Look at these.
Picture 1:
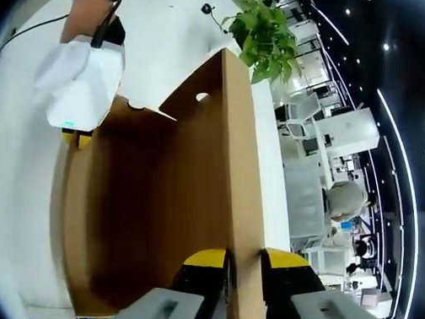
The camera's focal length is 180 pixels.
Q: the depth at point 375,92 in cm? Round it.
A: 277
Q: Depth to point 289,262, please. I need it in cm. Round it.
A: 8
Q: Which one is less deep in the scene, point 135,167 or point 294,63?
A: point 135,167
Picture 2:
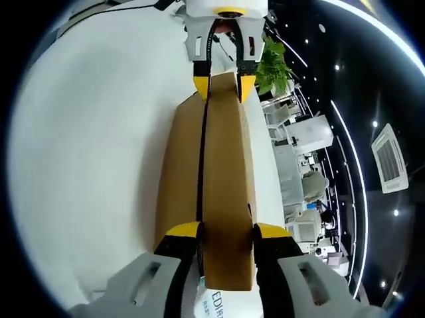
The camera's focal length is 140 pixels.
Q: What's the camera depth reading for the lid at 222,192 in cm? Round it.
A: 12
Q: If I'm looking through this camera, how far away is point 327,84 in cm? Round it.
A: 289
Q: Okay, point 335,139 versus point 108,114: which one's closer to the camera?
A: point 108,114
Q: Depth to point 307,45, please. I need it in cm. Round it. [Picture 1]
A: 450
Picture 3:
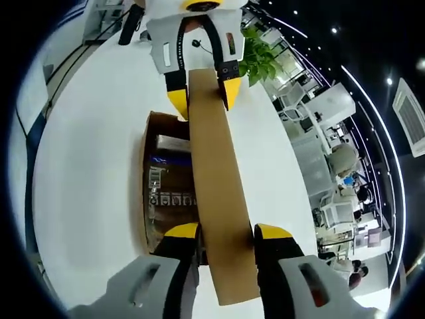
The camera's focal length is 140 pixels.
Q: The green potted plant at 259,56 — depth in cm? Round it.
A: 43
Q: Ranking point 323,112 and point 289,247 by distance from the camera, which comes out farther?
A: point 323,112
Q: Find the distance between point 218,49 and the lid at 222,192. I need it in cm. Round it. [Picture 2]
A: 91
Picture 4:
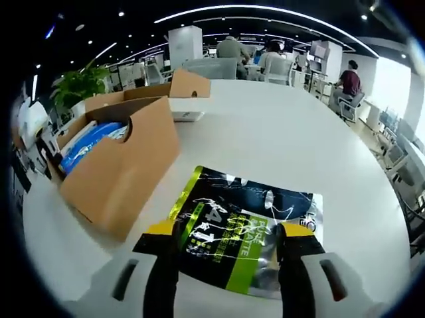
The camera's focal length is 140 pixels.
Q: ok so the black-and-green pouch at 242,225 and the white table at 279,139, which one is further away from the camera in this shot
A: white table
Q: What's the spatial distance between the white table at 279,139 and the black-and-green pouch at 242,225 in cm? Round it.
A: 17
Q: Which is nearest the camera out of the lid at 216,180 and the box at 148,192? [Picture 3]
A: lid
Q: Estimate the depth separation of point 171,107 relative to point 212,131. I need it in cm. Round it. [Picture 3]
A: 25
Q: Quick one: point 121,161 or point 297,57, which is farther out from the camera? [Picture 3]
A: point 297,57
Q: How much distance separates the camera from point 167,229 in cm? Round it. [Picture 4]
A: 9
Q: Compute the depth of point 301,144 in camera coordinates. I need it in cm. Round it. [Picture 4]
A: 23
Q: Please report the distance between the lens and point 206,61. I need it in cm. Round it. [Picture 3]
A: 65
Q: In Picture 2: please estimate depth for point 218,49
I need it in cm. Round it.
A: 67
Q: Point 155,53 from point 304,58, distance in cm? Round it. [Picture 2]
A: 559
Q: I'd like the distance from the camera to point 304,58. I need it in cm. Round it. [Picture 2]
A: 333
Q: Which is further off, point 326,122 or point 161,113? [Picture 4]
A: point 326,122
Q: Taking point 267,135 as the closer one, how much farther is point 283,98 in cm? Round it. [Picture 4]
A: 21
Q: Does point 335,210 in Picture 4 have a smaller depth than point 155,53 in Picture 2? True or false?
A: True.
